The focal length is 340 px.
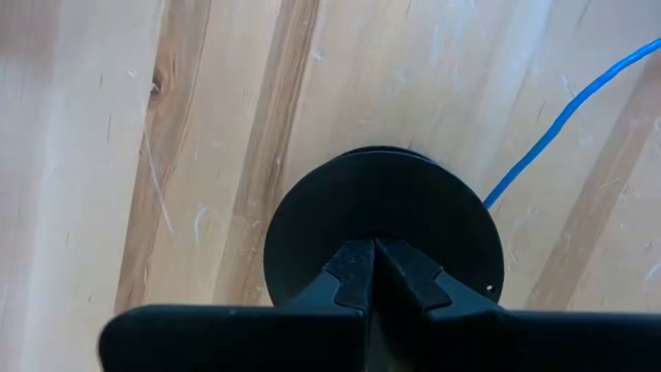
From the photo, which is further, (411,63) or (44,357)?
(44,357)

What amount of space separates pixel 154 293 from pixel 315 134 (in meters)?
0.095

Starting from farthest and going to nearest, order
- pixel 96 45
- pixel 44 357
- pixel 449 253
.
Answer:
pixel 44 357 → pixel 96 45 → pixel 449 253

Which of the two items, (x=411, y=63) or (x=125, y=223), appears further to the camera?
(x=125, y=223)

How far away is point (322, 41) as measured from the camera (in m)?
0.117

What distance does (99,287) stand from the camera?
141 mm

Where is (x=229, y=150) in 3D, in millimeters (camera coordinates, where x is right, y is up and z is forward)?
(-39, 15, 126)

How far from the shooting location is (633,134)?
110mm

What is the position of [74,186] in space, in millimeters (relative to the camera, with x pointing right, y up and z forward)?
(-106, 1, 135)

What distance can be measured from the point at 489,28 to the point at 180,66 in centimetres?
11.0

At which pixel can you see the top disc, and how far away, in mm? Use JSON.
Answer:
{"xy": [384, 221], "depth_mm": 105}

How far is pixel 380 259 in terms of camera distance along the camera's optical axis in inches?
3.37

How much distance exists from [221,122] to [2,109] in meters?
0.093

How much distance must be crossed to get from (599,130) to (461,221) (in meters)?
0.058

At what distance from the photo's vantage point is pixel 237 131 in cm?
12.5

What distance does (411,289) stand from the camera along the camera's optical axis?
65mm

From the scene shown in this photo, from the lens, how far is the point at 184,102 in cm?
12.5

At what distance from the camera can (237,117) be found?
4.88 inches
